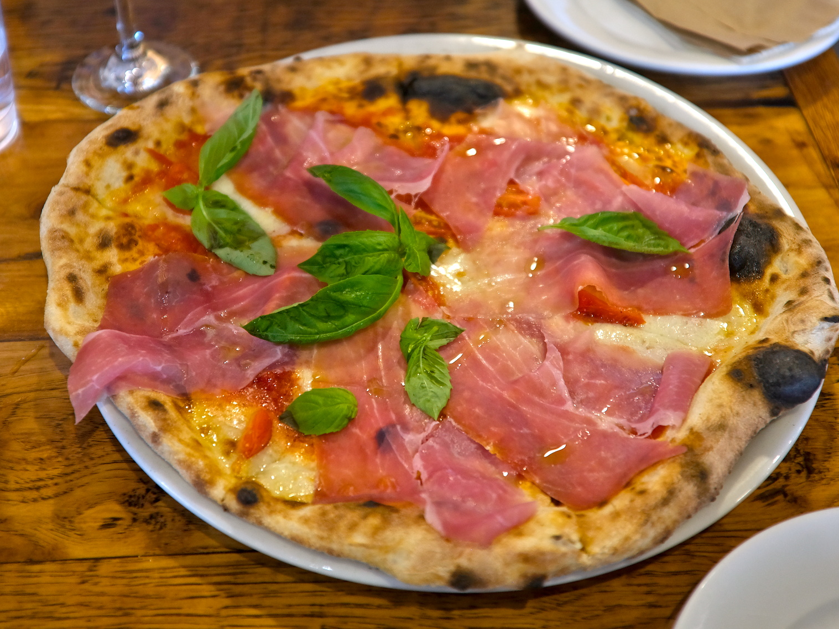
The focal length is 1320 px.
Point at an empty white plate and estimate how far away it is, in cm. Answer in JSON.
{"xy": [642, 31], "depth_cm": 66.9}
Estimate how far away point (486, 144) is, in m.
0.575
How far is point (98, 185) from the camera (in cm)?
54.4
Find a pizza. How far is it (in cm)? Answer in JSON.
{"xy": [460, 320], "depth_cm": 51.0}
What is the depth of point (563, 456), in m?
0.465
